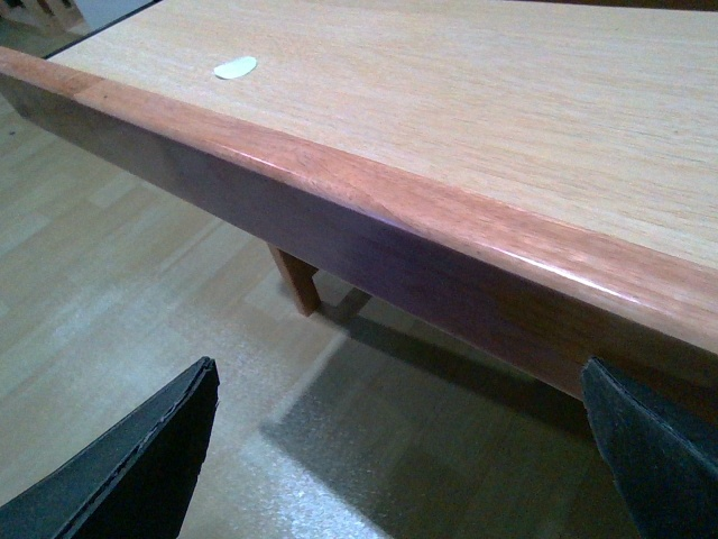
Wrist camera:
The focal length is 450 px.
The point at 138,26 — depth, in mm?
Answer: 335 millimeters
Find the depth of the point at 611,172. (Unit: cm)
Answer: 14.7 centimeters
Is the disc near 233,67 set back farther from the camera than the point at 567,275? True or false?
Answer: True
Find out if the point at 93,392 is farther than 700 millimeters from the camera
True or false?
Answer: True
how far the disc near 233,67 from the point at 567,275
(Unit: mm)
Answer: 227 millimeters
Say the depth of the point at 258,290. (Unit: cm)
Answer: 106.4 centimeters
